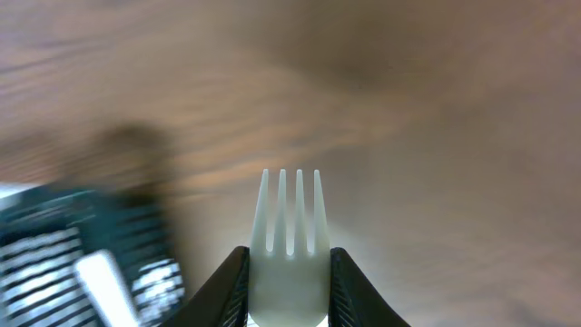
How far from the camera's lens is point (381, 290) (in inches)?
10.61

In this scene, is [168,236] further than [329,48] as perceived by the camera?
Yes

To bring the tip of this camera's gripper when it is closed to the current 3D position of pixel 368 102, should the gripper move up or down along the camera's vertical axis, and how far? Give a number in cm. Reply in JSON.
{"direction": "up", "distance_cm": 9.0}

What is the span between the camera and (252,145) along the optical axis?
11.43 inches

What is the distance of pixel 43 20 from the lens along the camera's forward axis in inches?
12.96

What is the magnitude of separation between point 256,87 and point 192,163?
0.329 feet

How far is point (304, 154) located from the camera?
0.282 m

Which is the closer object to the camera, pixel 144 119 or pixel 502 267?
pixel 502 267

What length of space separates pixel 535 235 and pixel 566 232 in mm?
24

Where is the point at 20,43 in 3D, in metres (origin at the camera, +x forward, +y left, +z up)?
(0.334, 0.305, 0.136)

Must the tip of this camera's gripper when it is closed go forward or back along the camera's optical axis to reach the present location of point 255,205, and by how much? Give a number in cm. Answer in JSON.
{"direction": "forward", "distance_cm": 19.4}

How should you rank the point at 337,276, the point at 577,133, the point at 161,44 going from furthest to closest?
the point at 161,44, the point at 577,133, the point at 337,276

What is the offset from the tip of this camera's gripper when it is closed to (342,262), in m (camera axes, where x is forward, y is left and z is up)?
(-0.011, -0.016, 0.006)

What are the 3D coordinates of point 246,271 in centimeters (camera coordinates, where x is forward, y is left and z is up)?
(9.0, 1.3, -3.3)

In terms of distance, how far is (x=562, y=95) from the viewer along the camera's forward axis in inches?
9.75

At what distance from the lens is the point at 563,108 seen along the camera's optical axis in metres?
0.247

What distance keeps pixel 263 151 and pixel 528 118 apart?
0.773ft

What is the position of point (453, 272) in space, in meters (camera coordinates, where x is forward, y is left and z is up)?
(0.260, -0.147, -0.098)

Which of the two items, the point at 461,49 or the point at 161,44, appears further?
the point at 161,44

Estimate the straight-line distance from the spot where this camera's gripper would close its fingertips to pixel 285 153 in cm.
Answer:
19.5

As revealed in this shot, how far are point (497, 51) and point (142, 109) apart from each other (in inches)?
13.55

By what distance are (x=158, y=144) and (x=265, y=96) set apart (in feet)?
0.405

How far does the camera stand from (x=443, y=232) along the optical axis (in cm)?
26.1

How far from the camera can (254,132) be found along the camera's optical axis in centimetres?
29.0

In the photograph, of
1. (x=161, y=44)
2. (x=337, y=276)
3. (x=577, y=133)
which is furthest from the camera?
(x=161, y=44)

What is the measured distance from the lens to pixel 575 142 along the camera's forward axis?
0.246m

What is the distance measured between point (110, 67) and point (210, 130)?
0.135 metres
